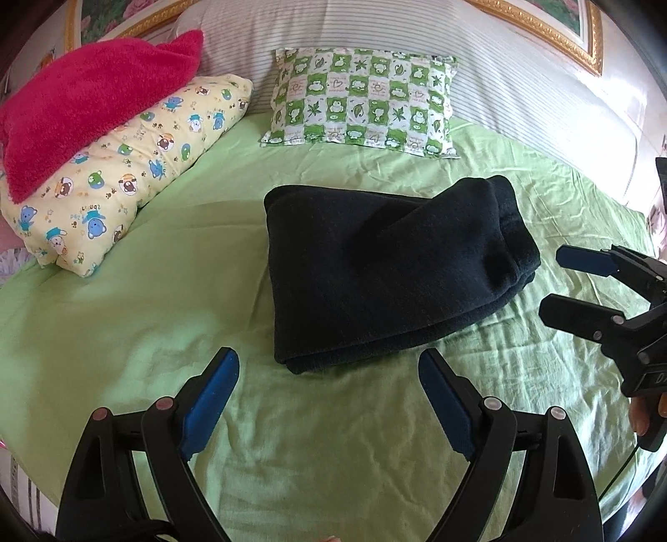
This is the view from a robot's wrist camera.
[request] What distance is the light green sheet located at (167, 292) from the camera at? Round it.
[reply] The image puts the light green sheet located at (167, 292) at a depth of 0.21 meters.
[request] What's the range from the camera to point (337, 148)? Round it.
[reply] Judging by eye, point (337, 148) is 0.39 meters from the camera.
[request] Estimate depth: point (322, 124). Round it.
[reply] The camera depth at point (322, 124) is 0.38 meters.
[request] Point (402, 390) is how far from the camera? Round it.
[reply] The z-distance from the camera to point (402, 390) is 0.16 meters.
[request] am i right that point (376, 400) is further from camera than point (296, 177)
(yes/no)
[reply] No
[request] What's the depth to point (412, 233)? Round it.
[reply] The camera depth at point (412, 233) is 0.18 meters.
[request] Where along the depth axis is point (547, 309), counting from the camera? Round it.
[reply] The estimated depth of point (547, 309) from the camera is 0.10 meters.
